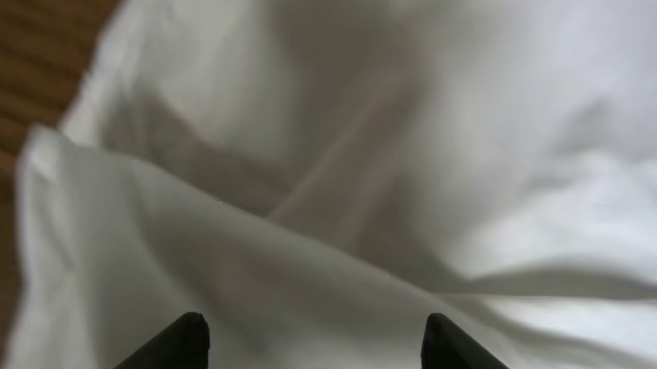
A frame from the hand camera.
### Check: the cloth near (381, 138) lies to the left of the end effector? Answer yes or no.
No

### What's the distance from my viewpoint to the cloth?
16.8 centimeters

